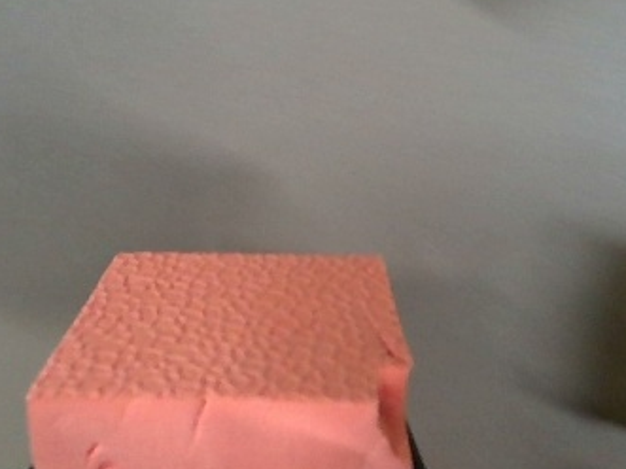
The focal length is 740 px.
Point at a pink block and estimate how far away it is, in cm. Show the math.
Location: (218, 401)
Endpoints: (33, 441), (405, 441)
Size in the image = 405 - 33 = 372 px
Actual size ≈ 6.0 cm
Distance = focal length × actual size / size in the image = 740 × 6.0 / 372 = 11.9 cm
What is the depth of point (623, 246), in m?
0.22
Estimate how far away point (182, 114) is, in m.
0.22
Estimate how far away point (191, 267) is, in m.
0.16
